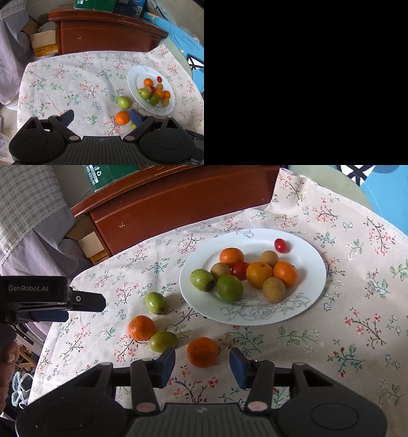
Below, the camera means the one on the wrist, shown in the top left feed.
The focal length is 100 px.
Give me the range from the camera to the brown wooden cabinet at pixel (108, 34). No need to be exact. 292 millimeters.
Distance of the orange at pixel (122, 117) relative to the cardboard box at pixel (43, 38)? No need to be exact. 435 millimeters.
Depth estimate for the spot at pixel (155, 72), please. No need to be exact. 343 millimeters.
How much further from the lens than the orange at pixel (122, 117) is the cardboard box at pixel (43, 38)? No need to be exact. 124 millimeters.
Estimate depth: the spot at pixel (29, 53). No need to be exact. 345 millimeters.
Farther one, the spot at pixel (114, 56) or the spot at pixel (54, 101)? The spot at pixel (114, 56).
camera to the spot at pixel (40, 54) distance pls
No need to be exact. 390 millimeters.
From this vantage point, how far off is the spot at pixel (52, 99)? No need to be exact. 212 millimeters.
